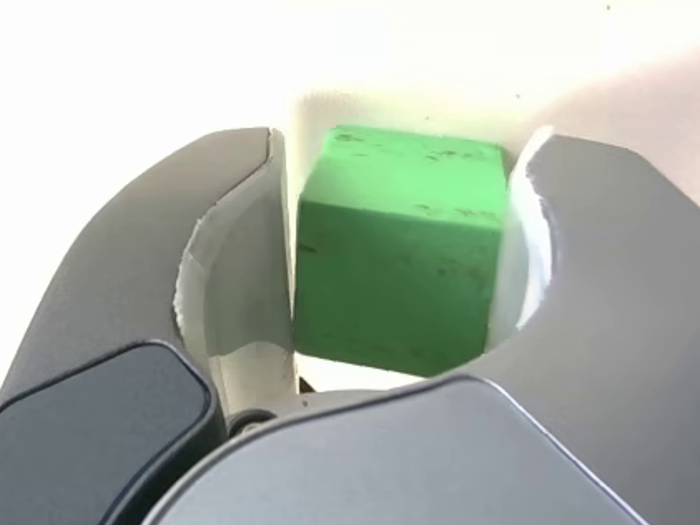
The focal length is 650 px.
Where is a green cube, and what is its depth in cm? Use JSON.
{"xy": [399, 246], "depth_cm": 12.0}
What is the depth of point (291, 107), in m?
0.158
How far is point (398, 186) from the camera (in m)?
0.127
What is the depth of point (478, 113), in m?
0.148
